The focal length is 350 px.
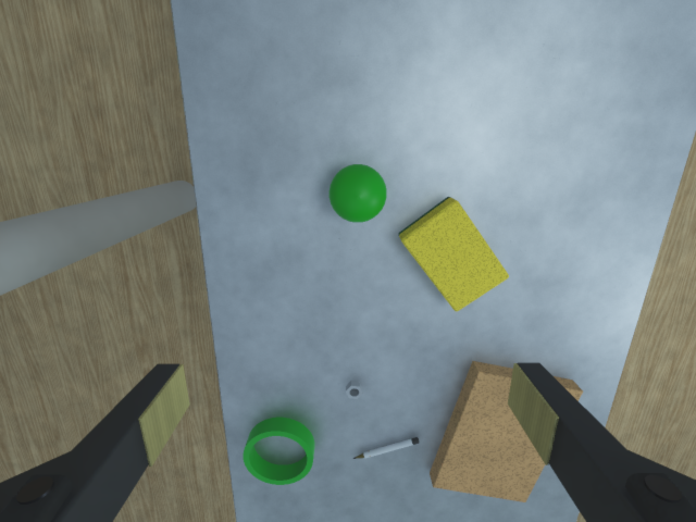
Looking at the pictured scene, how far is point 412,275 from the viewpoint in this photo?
0.408 meters

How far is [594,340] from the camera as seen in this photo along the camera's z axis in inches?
17.14

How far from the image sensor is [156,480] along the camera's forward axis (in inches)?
53.56

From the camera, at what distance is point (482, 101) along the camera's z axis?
0.349 m

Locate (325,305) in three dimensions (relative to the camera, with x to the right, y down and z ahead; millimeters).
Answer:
(-26, 52, 420)

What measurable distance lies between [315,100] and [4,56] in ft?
3.498

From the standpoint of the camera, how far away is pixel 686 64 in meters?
0.338

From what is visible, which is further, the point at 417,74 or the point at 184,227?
the point at 184,227

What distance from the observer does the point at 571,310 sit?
1.384 feet

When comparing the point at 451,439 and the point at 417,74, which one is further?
the point at 451,439

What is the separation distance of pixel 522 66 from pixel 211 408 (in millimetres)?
1323

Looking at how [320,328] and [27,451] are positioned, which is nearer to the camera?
[320,328]

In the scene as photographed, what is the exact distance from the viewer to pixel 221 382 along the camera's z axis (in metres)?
0.455

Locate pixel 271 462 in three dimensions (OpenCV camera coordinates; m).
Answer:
(-0.108, 0.283, 0.498)

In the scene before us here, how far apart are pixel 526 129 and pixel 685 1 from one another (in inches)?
6.58

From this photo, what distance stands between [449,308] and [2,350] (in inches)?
58.79

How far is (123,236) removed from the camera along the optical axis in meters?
0.688
